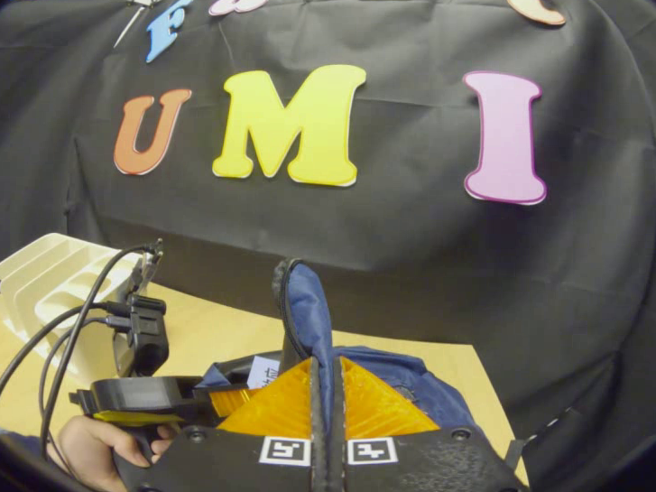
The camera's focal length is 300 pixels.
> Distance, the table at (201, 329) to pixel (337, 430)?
23.0 in
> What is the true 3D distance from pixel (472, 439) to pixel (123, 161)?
40.2 in
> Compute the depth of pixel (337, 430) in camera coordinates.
That's 3.1 in.
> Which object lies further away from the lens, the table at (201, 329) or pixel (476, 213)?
The table at (201, 329), by depth.
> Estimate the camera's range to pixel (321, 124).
It's roughly 22.2 in from the lens.
